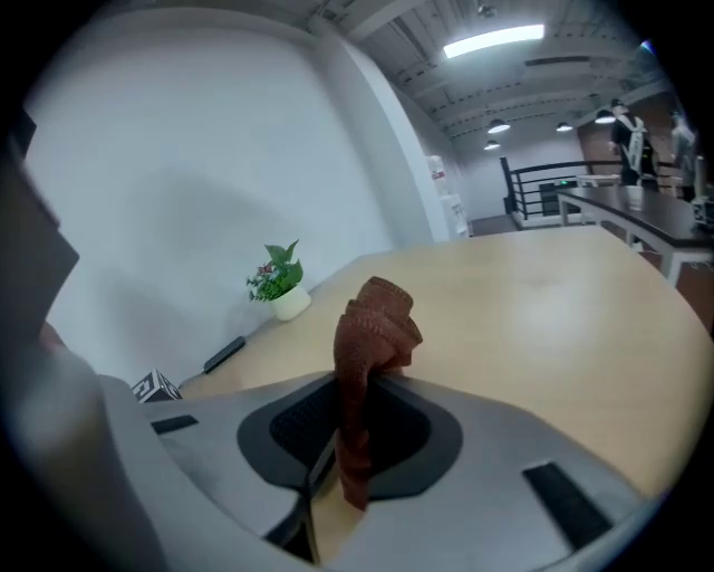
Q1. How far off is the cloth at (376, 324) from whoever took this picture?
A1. 98 millimeters.

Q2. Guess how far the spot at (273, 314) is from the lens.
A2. 565 millimeters.

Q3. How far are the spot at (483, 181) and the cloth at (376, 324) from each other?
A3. 5405 millimeters.

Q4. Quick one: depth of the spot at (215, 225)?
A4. 436 millimeters.

